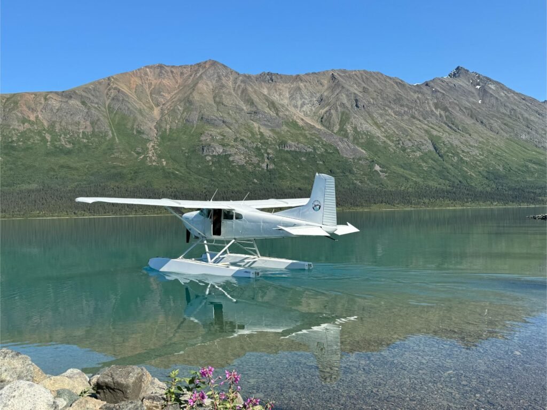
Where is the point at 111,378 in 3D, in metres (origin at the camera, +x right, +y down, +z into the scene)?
(-2.88, 3.09, 7.84)

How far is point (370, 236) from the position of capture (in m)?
50.2

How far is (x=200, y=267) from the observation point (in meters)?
24.8

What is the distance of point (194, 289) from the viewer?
21.6 m

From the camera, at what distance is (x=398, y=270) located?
24.1 m

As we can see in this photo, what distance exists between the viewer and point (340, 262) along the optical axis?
2759 centimetres

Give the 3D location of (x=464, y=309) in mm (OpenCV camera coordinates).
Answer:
(6673, 3668, 15422)

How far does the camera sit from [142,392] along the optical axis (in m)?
8.02

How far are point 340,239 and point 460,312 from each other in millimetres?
31256

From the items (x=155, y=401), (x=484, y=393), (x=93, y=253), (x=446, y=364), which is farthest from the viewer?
(x=93, y=253)

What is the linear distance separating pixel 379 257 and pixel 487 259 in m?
6.92

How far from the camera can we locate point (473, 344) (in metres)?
11.6

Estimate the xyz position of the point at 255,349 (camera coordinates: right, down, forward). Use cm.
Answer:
(-49, 389, 1184)

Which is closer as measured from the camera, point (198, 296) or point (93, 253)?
point (198, 296)

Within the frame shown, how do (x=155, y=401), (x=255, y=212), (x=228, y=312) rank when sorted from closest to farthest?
(x=155, y=401)
(x=228, y=312)
(x=255, y=212)

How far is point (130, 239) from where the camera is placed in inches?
2103

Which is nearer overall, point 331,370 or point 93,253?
point 331,370

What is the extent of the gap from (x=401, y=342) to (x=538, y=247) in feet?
97.0

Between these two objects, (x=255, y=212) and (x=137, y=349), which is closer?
(x=137, y=349)

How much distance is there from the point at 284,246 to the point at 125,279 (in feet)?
64.3

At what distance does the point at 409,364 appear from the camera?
1023 cm

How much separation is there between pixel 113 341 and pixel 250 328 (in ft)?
13.6

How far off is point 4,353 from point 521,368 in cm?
1087
